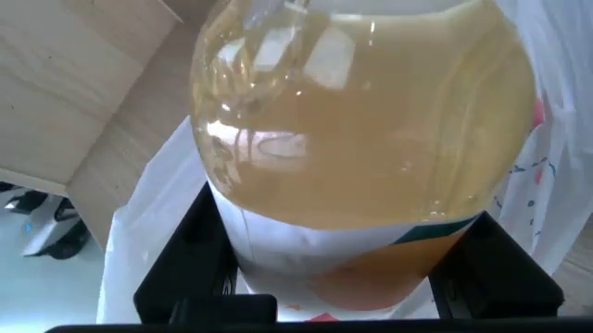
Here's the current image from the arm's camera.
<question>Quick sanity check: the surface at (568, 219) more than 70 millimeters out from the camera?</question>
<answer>yes</answer>
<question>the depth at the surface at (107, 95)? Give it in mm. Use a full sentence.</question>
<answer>The surface at (107, 95) sits 470 millimeters from the camera.</answer>
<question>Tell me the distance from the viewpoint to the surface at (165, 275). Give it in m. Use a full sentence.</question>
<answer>The distance from the camera to the surface at (165, 275) is 0.07 meters.</answer>
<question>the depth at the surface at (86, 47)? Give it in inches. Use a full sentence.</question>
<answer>Looking through the camera, the surface at (86, 47) is about 17 inches away.</answer>
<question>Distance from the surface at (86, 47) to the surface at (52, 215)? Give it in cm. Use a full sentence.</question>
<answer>In the real scene, the surface at (52, 215) and the surface at (86, 47) are separated by 141 centimeters, point to point.</answer>
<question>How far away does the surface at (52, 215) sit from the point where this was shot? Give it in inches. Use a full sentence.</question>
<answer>The camera is separated from the surface at (52, 215) by 57 inches.</answer>
